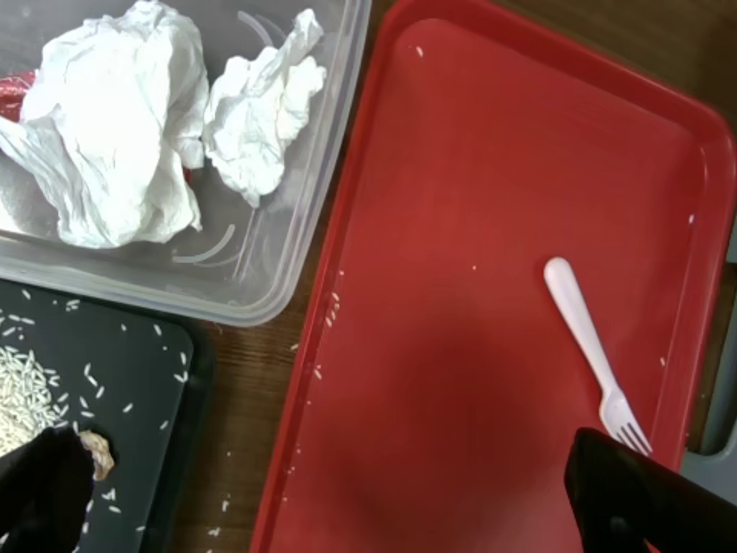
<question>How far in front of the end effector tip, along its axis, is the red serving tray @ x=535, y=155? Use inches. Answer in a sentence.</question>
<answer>In the gripper's forward direction, the gap from the tips to the red serving tray measures 10.6 inches.</answer>
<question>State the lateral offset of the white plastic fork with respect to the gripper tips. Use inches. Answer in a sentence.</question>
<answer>The left/right gap between the gripper fingers and the white plastic fork measures 8.1 inches to the right.</answer>
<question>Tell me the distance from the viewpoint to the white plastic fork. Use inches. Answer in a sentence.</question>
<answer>In camera coordinates, the white plastic fork has a depth of 13.9 inches.</answer>
